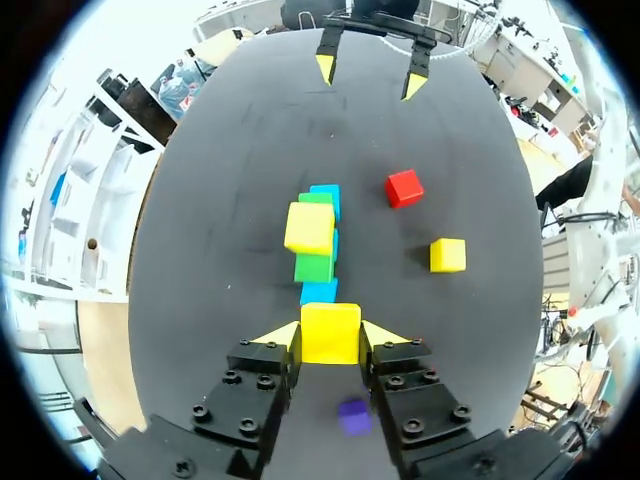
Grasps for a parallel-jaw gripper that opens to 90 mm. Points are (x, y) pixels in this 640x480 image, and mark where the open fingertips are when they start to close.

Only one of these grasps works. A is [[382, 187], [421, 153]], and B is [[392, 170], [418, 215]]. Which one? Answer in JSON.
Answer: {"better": "B", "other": "slips"}

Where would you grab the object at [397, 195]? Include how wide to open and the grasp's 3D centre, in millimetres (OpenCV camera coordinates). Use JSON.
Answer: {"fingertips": [[371, 178], [430, 210]], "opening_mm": 79, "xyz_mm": [83, -59, 229]}

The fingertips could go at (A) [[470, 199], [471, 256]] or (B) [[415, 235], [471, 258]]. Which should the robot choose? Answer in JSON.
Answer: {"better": "B", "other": "misses"}

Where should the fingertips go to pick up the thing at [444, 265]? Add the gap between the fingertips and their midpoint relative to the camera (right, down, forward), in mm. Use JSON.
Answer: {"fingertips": [[434, 224], [451, 291]], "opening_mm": 79, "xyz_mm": [128, 15, 211]}

